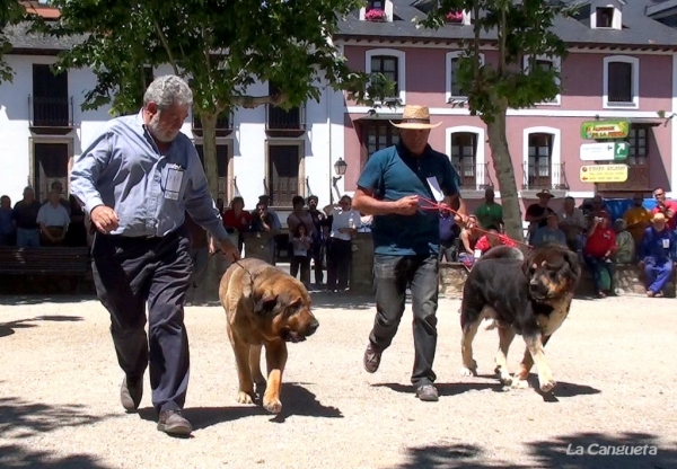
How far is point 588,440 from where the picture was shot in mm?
6000

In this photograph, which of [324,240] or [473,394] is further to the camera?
[324,240]

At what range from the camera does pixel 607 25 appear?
42844 millimetres

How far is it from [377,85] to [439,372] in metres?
10.8

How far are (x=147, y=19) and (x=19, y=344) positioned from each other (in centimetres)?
743

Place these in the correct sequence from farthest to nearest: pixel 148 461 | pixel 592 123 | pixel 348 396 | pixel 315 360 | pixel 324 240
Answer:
pixel 592 123 → pixel 324 240 → pixel 315 360 → pixel 348 396 → pixel 148 461

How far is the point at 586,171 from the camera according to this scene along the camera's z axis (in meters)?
40.5

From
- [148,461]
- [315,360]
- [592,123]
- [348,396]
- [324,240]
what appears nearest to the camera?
[148,461]

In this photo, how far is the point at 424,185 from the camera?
7.54 meters

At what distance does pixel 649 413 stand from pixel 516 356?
2.77 metres

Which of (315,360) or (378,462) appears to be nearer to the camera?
(378,462)

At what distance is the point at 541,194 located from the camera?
18672mm

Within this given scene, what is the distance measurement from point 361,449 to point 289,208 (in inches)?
1312

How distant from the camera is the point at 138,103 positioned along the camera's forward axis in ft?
57.8

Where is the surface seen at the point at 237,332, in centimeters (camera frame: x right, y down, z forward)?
(-65, 63, 650)

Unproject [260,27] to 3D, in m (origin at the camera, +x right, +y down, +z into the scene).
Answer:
(-1.28, -3.39, 16.50)

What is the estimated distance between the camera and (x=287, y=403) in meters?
6.93

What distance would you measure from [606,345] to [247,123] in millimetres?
29100

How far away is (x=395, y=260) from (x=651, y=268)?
11.1m

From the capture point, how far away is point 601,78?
41.7 m

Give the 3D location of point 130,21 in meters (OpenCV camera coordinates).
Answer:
(-3.33, -3.41, 16.16)

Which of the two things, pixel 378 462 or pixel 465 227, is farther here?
pixel 465 227

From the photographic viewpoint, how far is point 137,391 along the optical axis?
6.52 metres
